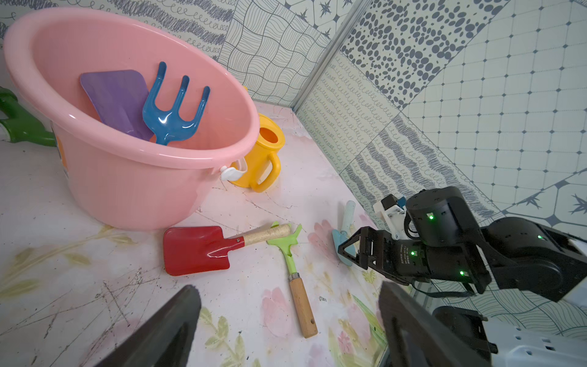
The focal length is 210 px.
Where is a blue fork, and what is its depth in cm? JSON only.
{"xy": [166, 124], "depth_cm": 29.0}
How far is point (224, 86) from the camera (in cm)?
30.8
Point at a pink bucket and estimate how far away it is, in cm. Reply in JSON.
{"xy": [141, 184], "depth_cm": 19.8}
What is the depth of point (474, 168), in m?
0.54
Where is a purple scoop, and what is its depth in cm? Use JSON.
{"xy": [117, 90], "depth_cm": 26.3}
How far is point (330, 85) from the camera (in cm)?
80.3
